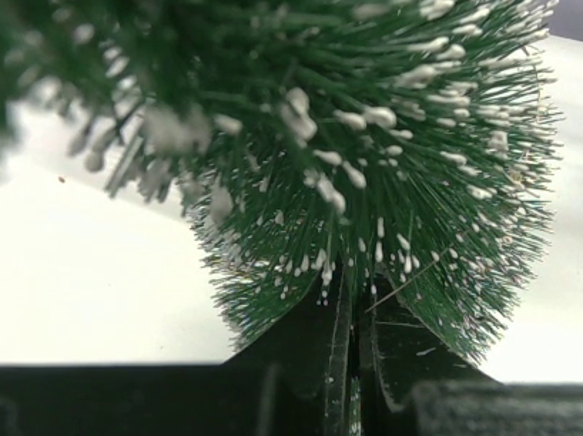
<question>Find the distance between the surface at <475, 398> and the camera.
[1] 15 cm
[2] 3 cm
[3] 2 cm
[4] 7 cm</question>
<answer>[2] 3 cm</answer>
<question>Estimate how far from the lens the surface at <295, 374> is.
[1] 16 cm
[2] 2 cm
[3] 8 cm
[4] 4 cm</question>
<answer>[3] 8 cm</answer>
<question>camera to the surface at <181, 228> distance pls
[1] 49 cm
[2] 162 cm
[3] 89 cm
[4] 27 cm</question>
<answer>[1] 49 cm</answer>
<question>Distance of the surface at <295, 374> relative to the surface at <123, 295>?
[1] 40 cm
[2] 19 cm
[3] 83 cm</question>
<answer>[1] 40 cm</answer>
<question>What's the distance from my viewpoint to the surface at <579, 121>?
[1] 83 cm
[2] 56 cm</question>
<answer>[2] 56 cm</answer>
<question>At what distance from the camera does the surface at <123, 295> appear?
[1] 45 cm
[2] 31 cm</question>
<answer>[1] 45 cm</answer>
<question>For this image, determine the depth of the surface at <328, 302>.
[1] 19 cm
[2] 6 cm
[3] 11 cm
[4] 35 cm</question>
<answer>[3] 11 cm</answer>
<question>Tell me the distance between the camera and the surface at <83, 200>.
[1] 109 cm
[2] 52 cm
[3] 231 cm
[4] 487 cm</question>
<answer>[2] 52 cm</answer>
